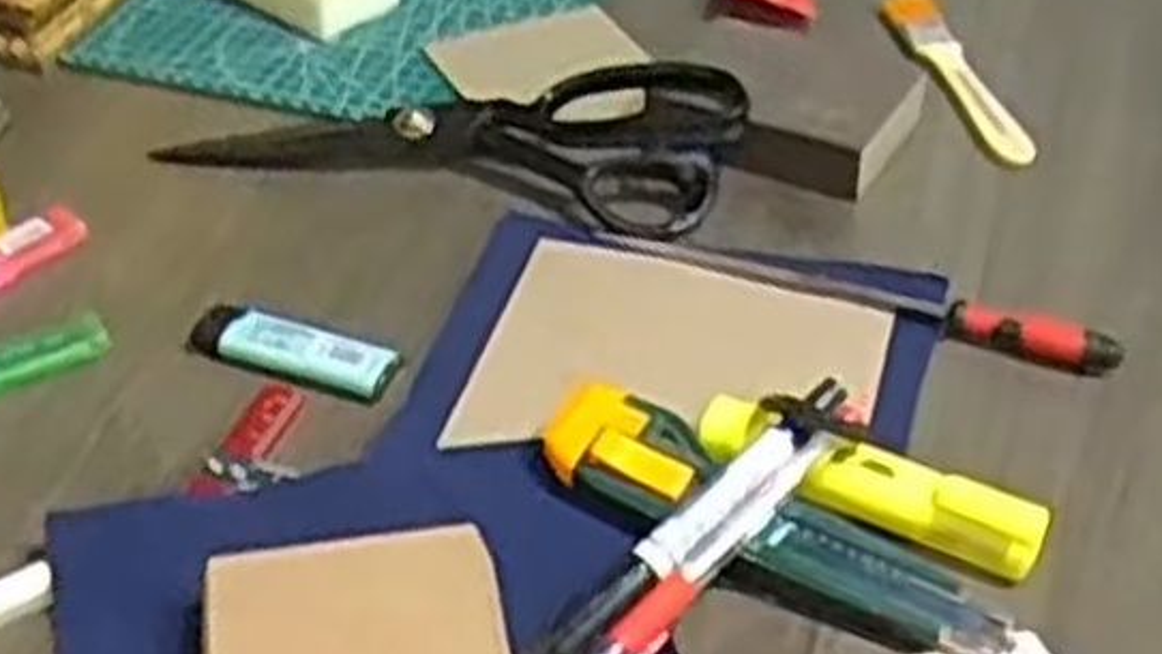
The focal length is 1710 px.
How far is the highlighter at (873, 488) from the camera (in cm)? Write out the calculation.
Opposite edges: (704, 410), (1042, 552)
Actual size ≈ 11.7 cm
Size in the image = √((1042 − 704)² + (552 − 410)²) = 367 px
Depth = focal length × actual size ÷ size in the image = 1710 × 11.7 ÷ 367 = 54.5 cm
